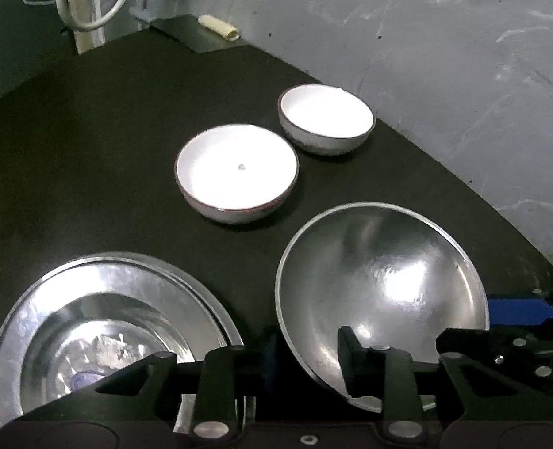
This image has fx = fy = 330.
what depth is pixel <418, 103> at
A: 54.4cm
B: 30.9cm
B: 30.9cm
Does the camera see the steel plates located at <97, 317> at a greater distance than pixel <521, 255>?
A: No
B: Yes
A: No
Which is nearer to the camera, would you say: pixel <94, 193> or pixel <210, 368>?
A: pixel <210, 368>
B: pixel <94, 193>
A: pixel <210, 368>
